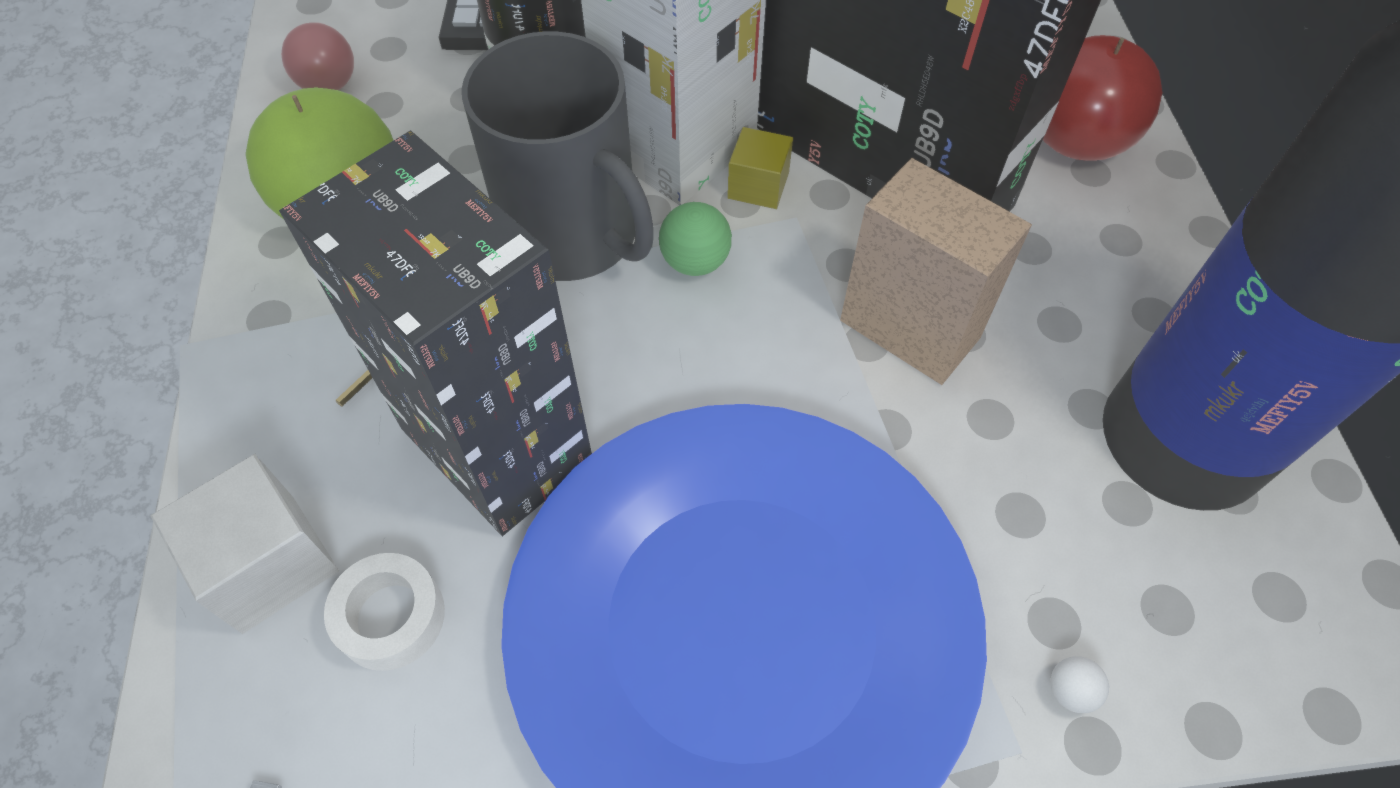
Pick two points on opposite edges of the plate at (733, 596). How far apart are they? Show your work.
Actual size ≈ 22.3 cm
Endpoints: (505, 596), (980, 596)
Size in pixels = 980 - 505 = 475 px
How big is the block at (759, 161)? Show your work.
Actual size ≈ 4.4 cm
Endpoints: (751, 203), (766, 132)
Size in pixels = sqrt((766 - 751)^2 + (203 - 132)^2) = 73 px
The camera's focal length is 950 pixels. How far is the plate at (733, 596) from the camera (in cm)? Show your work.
Distance from the camera = focal length * actual size / size in pixels = 950 * 22.3 / 475 = 44.6 cm
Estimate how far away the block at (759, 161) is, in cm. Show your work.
Distance from the camera = focal length * actual size / size in pixels = 950 * 4.4 / 73 = 57.3 cm
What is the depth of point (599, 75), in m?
0.523
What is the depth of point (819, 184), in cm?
60.7
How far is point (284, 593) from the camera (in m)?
0.453
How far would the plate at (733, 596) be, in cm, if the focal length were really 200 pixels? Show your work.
Distance from the camera = focal length * actual size / size in pixels = 200 * 22.3 / 475 = 9.4 cm
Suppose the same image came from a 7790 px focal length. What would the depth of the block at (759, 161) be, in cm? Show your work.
Distance from the camera = focal length * actual size / size in pixels = 7790 * 4.4 / 73 = 469.5 cm
